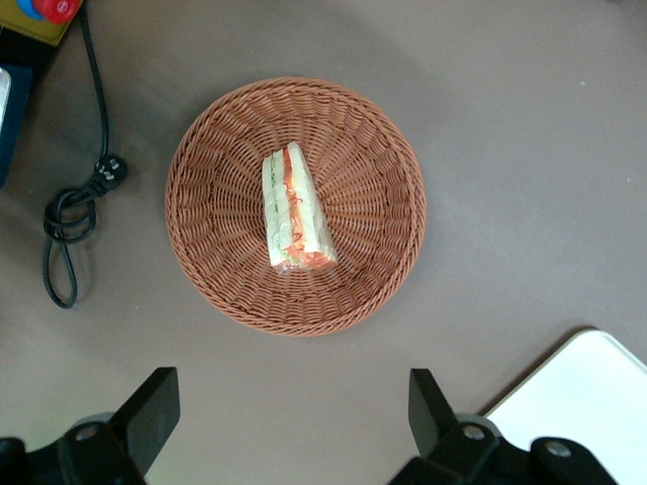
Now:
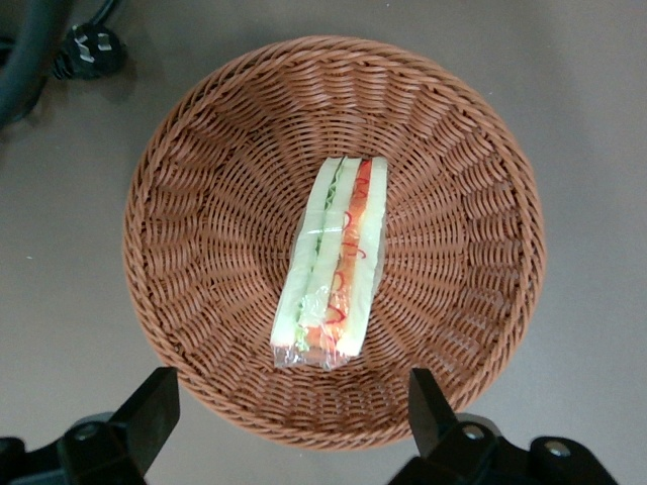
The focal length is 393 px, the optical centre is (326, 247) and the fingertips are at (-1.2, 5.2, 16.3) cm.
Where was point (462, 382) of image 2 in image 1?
[390, 276]
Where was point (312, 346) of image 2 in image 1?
[293, 257]
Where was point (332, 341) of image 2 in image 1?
[301, 250]
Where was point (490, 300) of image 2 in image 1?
[400, 223]
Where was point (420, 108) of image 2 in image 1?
[334, 111]
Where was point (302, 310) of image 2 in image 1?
[279, 242]
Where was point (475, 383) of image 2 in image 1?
[397, 274]
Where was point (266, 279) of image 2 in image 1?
[257, 237]
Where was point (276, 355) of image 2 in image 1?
[277, 270]
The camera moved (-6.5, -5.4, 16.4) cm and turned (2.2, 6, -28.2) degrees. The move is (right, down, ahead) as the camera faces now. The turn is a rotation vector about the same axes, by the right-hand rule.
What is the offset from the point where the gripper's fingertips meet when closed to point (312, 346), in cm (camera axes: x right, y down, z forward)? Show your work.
Same point in image 1: (293, 257)
Lens distortion: small
Without the rotation = (293, 257) rotated by (-2.2, -6, 28.2) degrees = (248, 245)
Shift in y = 245 - 346 = -101 px
Pixels from centre = 245 - 247 = -2 px
Depth = (focal length × move down - pixels from centre × move ahead) / shift = (393 × (-5.4) - (-2) × 16.4) / (-101) = (-2122.2 - (-32.8)) / (-101) = -2089.4 / (-101) = 20.7 cm
Right of the camera = (x - centre x) × depth / focal length = (312 - 326) × 20.7 / 393 = -0.7 cm
Down from the camera = (y - centre y) × depth / focal length = (346 - 247) × 20.7 / 393 = 5.2 cm
Offset = (right, down, depth) - fingertips = (-0.7, 5.2, 20.7) - (-1.2, 5.2, 16.3) = (0.5, 0.0, 4.4) cm
If I closed now, would that point be between the fingertips? no
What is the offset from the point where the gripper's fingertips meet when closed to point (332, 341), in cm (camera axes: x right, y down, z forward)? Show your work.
Same point in image 1: (301, 250)
Lens distortion: small
Without the rotation = (301, 250) rotated by (-2.2, -6, 28.2) degrees = (259, 242)
Shift in y = 242 - 341 = -99 px
Pixels from centre = 242 - 247 = -5 px
Depth = (focal length × move down - pixels from centre × move ahead) / shift = (393 × (-5.4) - (-5) × 16.4) / (-99) = (-2122.2 - (-82)) / (-99) = -2040.2 / (-99) = 20.6 cm
Right of the camera = (x - centre x) × depth / focal length = (332 - 326) × 20.6 / 393 = 0.3 cm
Down from the camera = (y - centre y) × depth / focal length = (341 - 247) × 20.6 / 393 = 4.9 cm
Offset = (right, down, depth) - fingertips = (0.3, 4.9, 20.6) - (-1.2, 5.2, 16.3) = (1.5, -0.3, 4.3) cm
If I closed now, would that point be between the fingertips? no
